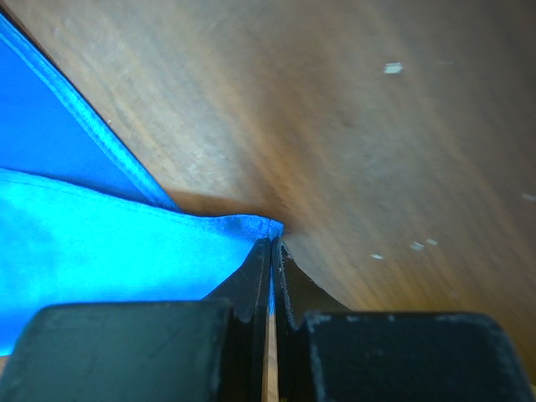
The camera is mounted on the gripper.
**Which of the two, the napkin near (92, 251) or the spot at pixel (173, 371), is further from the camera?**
The napkin near (92, 251).

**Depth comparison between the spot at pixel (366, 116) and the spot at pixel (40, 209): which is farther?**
The spot at pixel (40, 209).

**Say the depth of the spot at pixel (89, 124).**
13.5 cm.

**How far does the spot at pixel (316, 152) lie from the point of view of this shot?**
13.9 cm.

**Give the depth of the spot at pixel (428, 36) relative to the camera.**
11.9 cm.

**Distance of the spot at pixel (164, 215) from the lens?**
15.1 cm.

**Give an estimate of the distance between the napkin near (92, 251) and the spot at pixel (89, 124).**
6.5 cm.

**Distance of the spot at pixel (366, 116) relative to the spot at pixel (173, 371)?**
12.3 cm.

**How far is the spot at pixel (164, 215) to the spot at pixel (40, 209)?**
5.9 cm.

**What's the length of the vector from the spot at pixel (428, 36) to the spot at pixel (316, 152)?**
5.8 cm.

